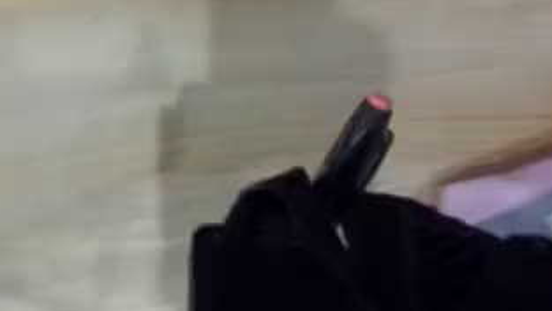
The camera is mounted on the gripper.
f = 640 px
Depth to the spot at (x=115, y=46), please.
~297 millimeters
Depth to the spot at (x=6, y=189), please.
~298 millimeters
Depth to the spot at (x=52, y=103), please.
~295 millimeters
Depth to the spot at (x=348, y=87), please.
~325 millimeters
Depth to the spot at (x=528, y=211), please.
~312 millimeters
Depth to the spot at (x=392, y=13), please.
~322 millimeters
